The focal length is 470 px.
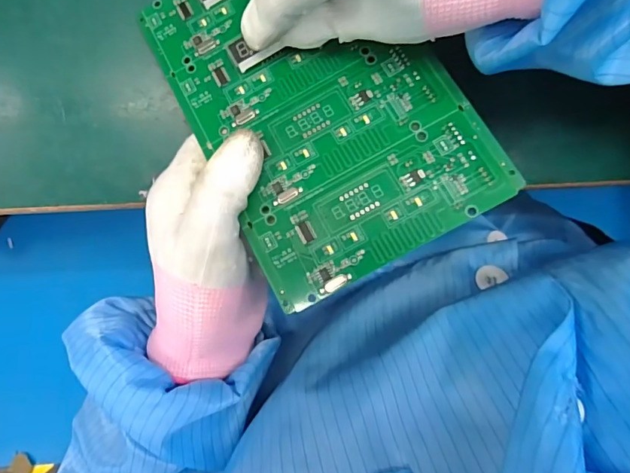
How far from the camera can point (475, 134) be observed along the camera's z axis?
0.214 metres

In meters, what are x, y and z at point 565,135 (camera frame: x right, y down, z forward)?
(0.147, -0.060, 0.286)

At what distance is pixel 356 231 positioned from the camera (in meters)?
0.214

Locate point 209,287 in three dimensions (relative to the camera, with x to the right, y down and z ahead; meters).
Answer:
(-0.048, 0.022, 0.208)

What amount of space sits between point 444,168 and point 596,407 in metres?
0.107

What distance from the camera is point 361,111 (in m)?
0.222

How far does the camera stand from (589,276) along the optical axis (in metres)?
0.222

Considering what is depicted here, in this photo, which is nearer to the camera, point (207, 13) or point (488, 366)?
point (488, 366)

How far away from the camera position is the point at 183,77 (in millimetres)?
234

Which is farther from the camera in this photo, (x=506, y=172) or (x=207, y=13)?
(x=207, y=13)

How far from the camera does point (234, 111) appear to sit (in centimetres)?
22.7

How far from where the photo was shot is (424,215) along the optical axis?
21.1 cm

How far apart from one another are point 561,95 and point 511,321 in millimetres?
145

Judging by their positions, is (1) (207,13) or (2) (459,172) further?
(1) (207,13)

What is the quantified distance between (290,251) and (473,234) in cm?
20.6

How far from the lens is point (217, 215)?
0.664 feet

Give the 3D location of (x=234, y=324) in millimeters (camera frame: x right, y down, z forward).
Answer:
(-40, 42, 227)

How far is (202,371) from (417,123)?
157mm

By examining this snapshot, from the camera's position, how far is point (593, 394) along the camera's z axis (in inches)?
7.29

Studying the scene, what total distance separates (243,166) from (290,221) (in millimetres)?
34

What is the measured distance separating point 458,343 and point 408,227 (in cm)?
5.9
